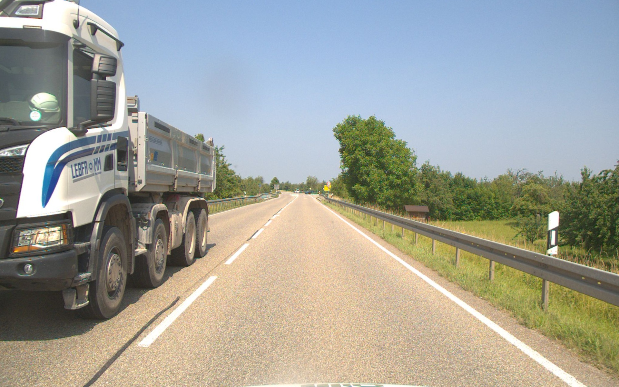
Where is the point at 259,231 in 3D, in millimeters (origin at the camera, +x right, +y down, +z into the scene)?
(-2036, 1437, 19159)

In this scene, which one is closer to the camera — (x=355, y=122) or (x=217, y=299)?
(x=217, y=299)

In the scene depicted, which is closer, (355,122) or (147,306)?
(147,306)

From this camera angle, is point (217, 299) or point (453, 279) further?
point (453, 279)

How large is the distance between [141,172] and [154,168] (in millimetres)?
1249

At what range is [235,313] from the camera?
6.48 m

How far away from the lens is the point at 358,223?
949 inches

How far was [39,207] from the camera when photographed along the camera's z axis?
19.5 ft

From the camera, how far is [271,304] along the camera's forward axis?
278 inches

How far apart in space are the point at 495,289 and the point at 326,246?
22.5 ft

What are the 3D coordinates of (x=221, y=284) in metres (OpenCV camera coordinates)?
(-1.49, 1.44, 8.33)

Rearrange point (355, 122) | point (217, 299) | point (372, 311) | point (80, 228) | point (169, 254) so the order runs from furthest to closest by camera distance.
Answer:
point (355, 122), point (169, 254), point (217, 299), point (372, 311), point (80, 228)

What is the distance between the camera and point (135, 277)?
22.7 ft

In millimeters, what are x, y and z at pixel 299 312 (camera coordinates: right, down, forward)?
(-182, 1466, 6539)

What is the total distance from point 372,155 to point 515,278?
147 ft

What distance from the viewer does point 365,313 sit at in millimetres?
6538

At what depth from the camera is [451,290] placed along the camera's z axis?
26.9 feet

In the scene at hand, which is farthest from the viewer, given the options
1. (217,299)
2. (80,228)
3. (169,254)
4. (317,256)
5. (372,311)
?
(317,256)

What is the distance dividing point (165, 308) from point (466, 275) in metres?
5.17

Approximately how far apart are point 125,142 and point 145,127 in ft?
2.52

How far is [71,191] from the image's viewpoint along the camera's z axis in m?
5.87

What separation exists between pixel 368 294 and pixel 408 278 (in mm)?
1770

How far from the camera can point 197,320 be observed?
235 inches
